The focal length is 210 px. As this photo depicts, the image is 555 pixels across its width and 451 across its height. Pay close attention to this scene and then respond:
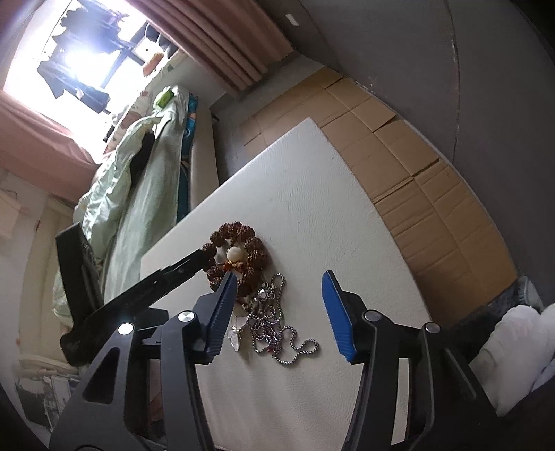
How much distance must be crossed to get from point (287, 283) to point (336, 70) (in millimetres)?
1208

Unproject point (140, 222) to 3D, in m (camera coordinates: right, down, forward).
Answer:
(-0.384, -0.001, 0.506)

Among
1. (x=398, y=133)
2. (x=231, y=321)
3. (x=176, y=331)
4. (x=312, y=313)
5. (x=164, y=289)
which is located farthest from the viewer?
(x=398, y=133)

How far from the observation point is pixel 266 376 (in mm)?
165

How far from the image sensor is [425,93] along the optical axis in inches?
15.98

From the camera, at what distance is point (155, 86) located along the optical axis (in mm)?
1203

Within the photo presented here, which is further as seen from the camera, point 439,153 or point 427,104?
point 439,153

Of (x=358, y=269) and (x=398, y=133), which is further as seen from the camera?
(x=398, y=133)

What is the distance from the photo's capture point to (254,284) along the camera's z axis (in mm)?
205

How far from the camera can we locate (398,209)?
1.870 feet

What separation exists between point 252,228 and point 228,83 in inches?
59.82

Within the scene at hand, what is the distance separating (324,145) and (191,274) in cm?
19.5

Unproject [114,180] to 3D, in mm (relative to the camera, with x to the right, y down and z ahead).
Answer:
(-695, -178, 696)

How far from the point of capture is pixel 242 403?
0.532 ft

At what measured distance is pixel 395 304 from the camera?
130 mm

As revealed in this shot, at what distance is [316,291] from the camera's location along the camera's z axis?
17.3 cm

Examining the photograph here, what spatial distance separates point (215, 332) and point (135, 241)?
0.533 metres
